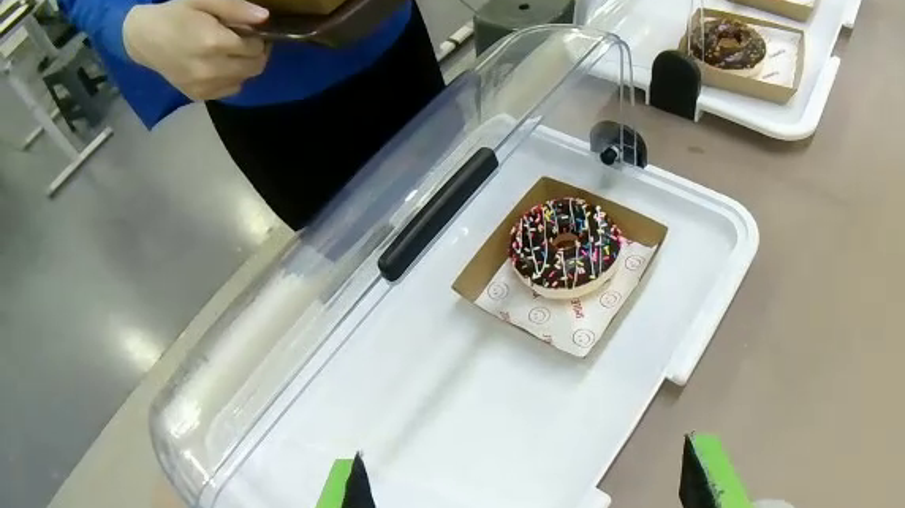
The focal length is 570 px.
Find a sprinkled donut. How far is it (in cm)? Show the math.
Location: (564, 244)
Endpoints: (510, 248), (621, 248)
Span in the image = 621 - 510 = 111 px
Physical span ~ 9.2 cm
Depth = focal length * physical span / span in the image = 570 * 9.2 / 111 = 47.2 cm
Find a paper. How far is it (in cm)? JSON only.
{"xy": [571, 325], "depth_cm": 46.5}
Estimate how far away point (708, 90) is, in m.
0.584
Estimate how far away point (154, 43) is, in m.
0.363
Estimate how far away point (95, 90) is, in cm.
269.4
